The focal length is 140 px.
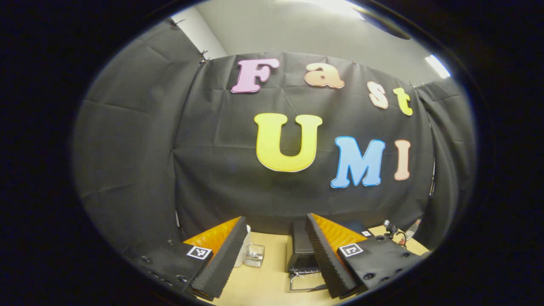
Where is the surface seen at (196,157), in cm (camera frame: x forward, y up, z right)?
(69.2, -1.6, -43.2)

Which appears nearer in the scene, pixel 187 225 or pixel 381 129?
pixel 381 129

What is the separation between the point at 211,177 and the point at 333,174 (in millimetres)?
664

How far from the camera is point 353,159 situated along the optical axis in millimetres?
642

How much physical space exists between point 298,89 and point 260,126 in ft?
1.12

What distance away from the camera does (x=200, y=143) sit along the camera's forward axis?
0.69 m

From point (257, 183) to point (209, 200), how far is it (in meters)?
0.33

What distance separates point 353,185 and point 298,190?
0.32 meters

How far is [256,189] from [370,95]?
37.94 inches

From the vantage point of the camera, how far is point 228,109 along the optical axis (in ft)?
2.33

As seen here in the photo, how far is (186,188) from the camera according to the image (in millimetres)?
703

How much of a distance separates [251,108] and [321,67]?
0.57 metres

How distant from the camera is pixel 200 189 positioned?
0.71m

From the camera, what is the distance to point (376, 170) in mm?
621

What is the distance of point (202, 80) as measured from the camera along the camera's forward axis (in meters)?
0.71

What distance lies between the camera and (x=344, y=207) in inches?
25.20

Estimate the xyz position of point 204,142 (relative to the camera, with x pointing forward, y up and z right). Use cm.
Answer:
(69.3, 8.5, -38.1)

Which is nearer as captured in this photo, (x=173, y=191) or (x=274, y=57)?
(x=173, y=191)

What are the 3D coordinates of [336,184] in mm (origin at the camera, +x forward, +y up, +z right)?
(649, -176, 341)

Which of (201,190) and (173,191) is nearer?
(173,191)

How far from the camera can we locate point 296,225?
525 millimetres
